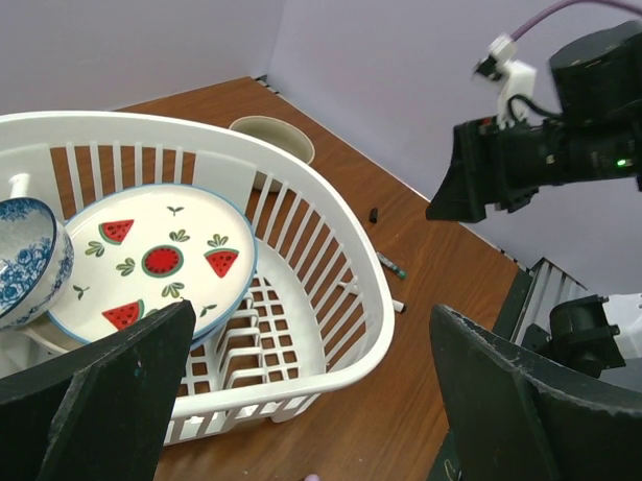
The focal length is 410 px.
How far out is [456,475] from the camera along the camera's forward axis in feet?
1.489

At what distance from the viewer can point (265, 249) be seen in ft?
1.819

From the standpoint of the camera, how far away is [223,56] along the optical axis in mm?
824

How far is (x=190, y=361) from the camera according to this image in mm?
438

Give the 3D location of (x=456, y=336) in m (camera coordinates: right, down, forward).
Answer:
(0.039, 0.028, 0.116)

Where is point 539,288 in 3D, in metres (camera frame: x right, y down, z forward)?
(0.398, 0.088, 0.725)

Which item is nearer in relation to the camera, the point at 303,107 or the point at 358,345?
the point at 358,345

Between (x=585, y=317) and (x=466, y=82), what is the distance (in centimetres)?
45.7

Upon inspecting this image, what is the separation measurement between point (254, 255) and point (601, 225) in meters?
0.636

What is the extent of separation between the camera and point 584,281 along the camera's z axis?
2.516 feet

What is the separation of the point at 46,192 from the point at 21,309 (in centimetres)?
18.1

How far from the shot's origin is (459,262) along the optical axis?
71.1 centimetres

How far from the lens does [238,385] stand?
1.421 feet

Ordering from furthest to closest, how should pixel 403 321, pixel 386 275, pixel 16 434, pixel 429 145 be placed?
pixel 429 145 > pixel 386 275 > pixel 403 321 > pixel 16 434

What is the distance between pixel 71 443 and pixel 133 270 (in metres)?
0.362

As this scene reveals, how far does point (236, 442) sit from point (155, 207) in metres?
0.268

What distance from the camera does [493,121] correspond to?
0.380 meters

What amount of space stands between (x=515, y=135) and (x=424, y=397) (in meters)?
0.328

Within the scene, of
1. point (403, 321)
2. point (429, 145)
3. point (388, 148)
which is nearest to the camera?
point (403, 321)

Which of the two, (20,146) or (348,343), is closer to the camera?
(20,146)

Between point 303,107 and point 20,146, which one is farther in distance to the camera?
point 303,107

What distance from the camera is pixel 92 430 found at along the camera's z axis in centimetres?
8.5

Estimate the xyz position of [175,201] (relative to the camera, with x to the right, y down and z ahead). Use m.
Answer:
(-0.166, -0.044, 0.470)
